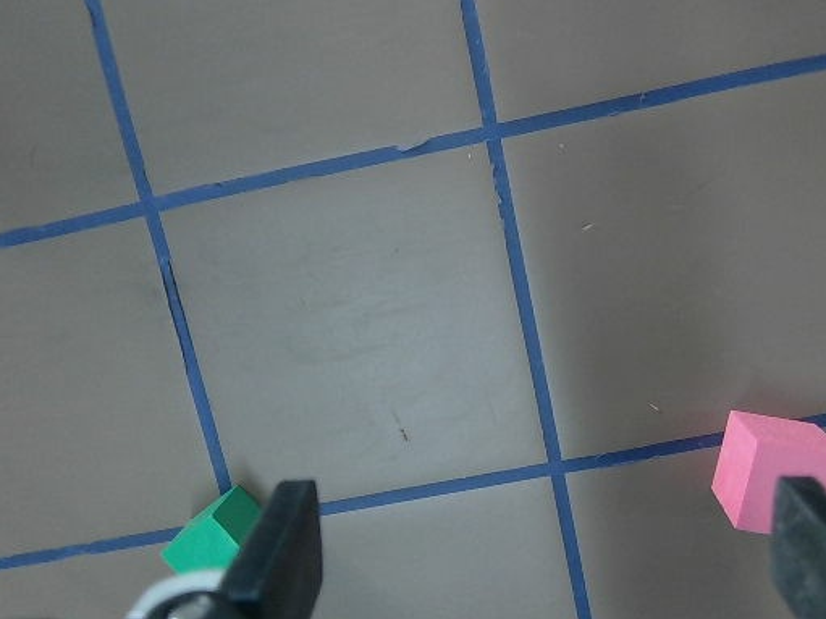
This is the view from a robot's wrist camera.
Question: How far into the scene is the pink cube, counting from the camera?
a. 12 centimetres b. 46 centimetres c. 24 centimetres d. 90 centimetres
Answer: b.

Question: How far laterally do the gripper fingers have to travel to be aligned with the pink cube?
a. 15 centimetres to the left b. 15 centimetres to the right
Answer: b.

